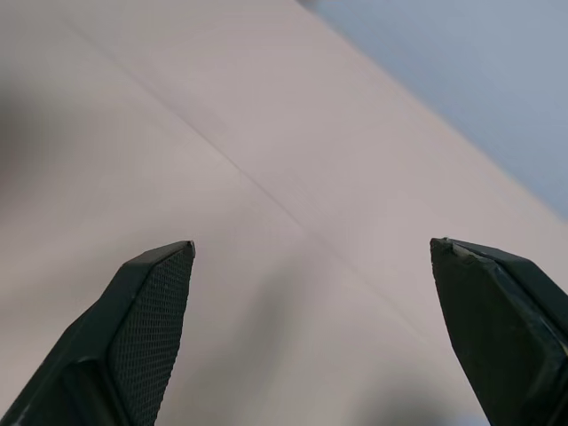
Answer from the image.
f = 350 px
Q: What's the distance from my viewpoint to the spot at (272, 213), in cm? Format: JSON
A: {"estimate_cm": 26.9}
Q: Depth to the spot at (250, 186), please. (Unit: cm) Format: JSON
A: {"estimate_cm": 27.6}
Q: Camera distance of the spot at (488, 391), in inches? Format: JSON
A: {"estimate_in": 2.8}
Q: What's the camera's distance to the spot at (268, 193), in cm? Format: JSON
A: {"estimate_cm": 28.0}
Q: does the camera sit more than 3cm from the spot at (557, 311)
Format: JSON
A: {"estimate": true}
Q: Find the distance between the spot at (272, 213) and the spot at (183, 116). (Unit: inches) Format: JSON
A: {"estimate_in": 4.4}
